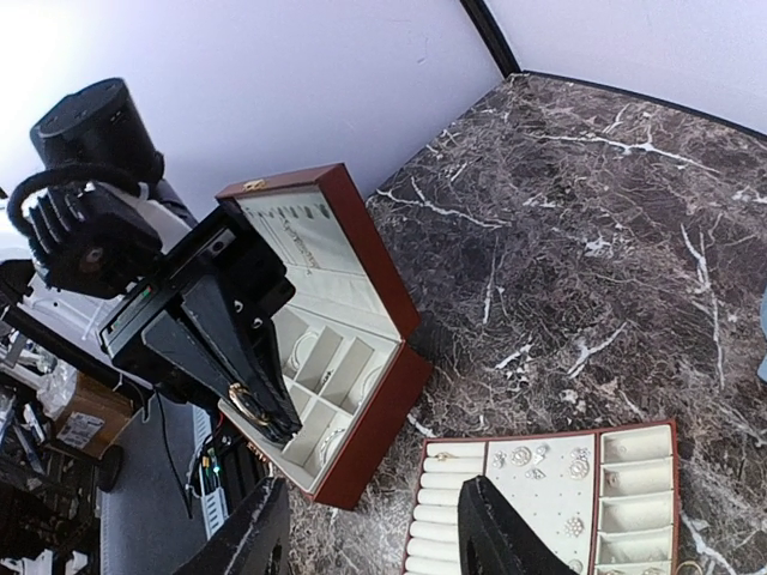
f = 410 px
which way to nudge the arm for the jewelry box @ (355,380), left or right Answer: left
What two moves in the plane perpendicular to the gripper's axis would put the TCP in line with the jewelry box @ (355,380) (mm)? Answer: left: 21 mm and down: 205 mm
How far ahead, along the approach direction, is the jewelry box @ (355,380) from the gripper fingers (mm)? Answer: about 308 mm
